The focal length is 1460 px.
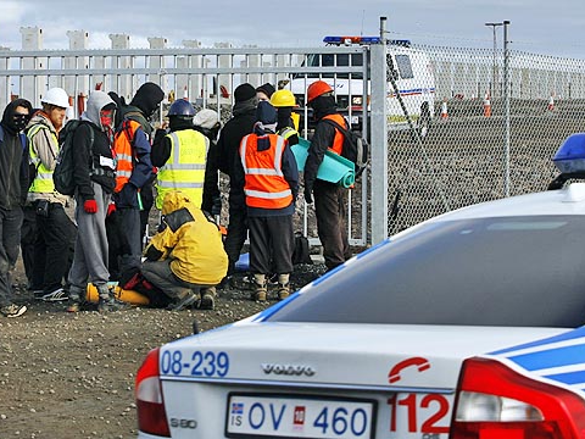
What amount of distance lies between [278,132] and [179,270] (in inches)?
88.1

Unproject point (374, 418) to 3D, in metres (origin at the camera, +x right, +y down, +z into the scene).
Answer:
(0.22, 0.54, 3.95)

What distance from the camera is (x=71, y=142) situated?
1201 cm

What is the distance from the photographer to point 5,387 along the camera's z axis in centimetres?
933

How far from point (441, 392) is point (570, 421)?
1.11 feet

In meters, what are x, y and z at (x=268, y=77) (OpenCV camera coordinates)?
(-0.25, -1.49, 15.37)

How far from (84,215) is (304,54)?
11.8 ft

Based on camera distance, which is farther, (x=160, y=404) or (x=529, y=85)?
(x=529, y=85)

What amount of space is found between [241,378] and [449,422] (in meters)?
0.67

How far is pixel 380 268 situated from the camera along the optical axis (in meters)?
4.90

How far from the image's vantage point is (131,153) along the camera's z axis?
12730mm

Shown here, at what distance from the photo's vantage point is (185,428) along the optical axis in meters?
4.33

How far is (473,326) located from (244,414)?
0.71m

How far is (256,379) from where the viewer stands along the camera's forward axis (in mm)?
4163

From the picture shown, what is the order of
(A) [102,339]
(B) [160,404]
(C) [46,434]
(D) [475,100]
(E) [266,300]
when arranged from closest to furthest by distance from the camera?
1. (B) [160,404]
2. (C) [46,434]
3. (A) [102,339]
4. (E) [266,300]
5. (D) [475,100]

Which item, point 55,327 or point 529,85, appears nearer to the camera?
point 55,327

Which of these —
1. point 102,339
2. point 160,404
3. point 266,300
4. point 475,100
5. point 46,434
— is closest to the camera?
point 160,404

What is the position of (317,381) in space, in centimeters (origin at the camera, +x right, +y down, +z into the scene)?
(7, 45, 404)

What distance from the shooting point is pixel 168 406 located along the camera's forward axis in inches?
172

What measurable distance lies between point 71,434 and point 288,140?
6.04 metres

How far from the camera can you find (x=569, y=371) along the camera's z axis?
3.88 metres

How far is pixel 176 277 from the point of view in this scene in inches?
489
